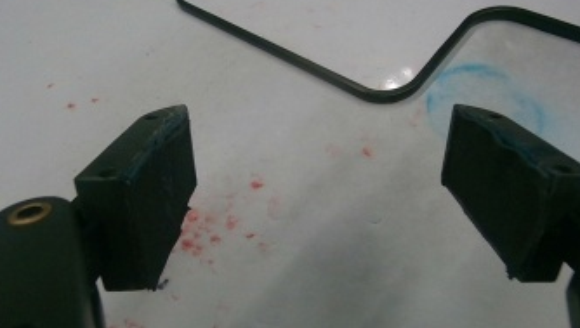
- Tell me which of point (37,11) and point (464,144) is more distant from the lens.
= point (37,11)
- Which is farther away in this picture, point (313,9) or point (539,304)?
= point (313,9)
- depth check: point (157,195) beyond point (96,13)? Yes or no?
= no
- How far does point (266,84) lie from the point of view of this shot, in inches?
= 6.9
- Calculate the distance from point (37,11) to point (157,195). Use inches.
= 9.0
